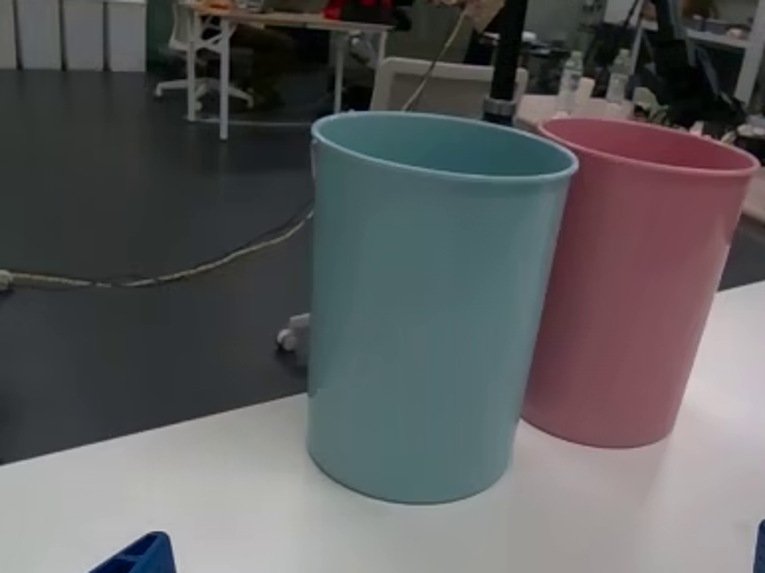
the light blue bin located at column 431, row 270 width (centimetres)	14.3
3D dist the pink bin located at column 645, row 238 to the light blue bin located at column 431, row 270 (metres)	0.169
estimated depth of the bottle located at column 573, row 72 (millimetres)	2674
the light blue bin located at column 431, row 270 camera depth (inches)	17.1
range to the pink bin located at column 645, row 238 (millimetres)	524
